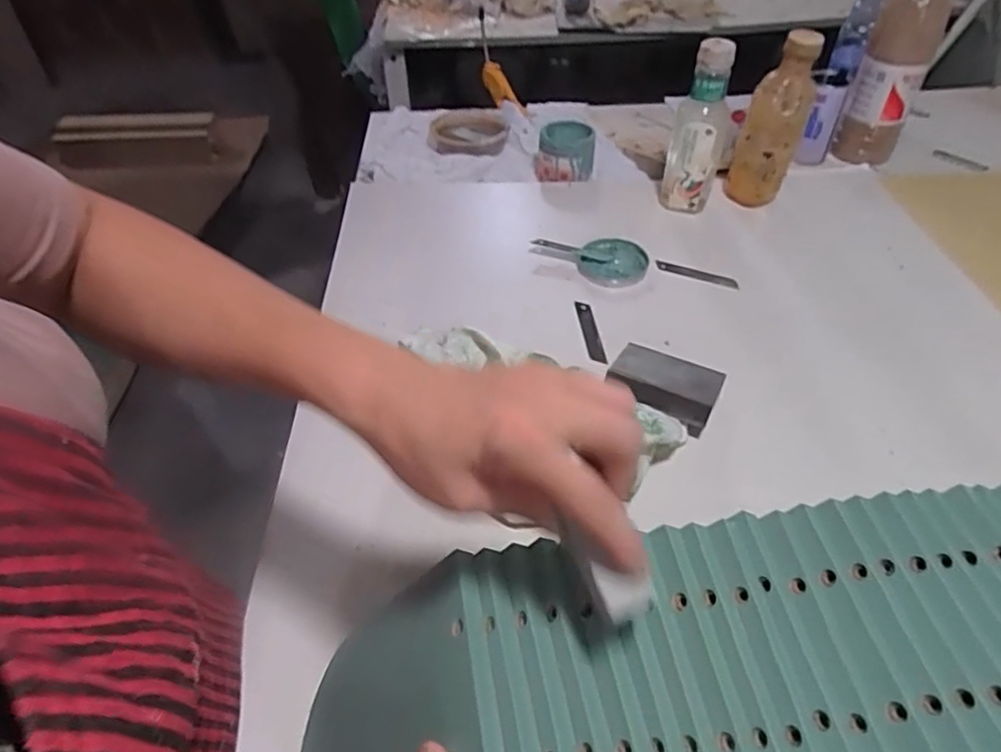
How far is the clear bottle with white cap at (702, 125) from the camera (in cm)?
77.1
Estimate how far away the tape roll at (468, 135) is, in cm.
100.0
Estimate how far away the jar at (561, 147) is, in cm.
89.6
